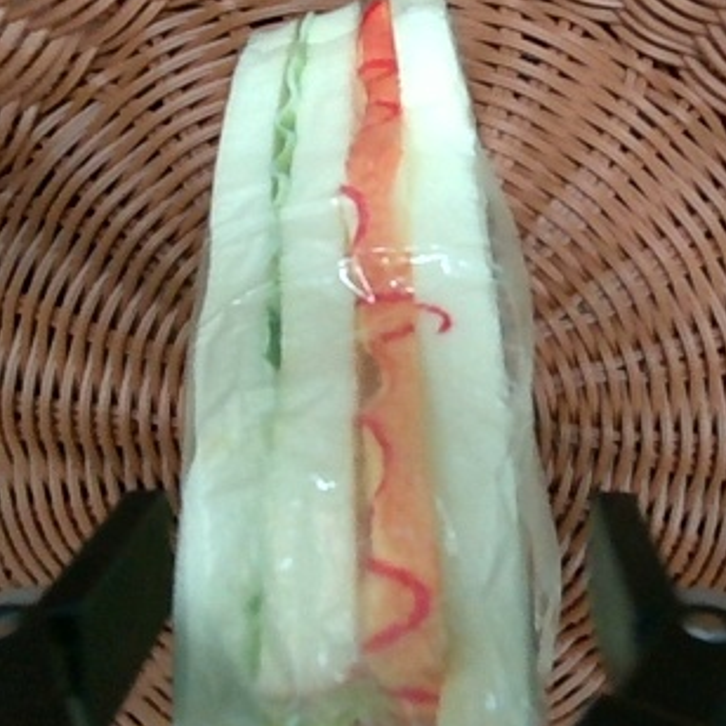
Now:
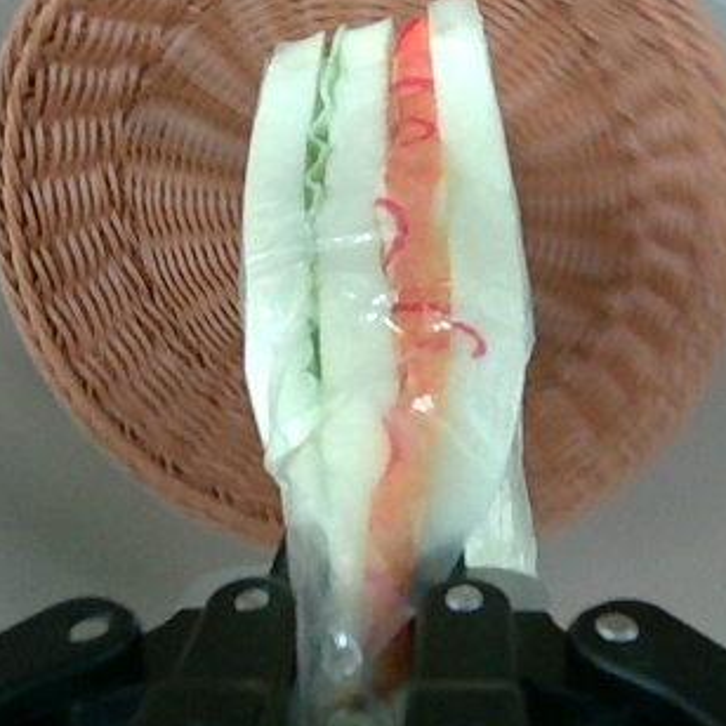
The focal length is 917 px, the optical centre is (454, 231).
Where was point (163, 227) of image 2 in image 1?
[14, 445]
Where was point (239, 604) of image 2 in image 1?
on the gripper
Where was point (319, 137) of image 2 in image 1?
moved
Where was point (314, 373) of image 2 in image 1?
moved
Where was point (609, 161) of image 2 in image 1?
out of view
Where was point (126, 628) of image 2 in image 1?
on the gripper
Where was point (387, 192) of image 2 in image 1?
moved
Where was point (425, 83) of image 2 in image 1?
moved
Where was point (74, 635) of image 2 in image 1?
on the gripper
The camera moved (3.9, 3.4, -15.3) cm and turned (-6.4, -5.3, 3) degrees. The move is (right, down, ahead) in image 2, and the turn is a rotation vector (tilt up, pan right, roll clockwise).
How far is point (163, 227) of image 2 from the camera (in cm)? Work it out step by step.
Match in image 1: (14, 445)
Lens distortion: small
With the camera's turn undone = (14, 445) rotated by (6.4, 5.3, -3) degrees = (130, 352)
Parallax in y = 352 − 227 = 125 px
Pixels from centre = 352 − 231 = 121 px
Depth = (focal length × move down − pixels from centre × move ahead) / parallax = (917 × 3.4 − 121 × (-15.3)) / 125 = (3117.8 − (-1851.3)) / 125 = 4969.1 / 125 = 39.8 cm
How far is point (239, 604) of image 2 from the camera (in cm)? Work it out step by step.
Match in image 1: it moves with the camera, so can't triangulate
Depth by eye ≈ 11.5 cm
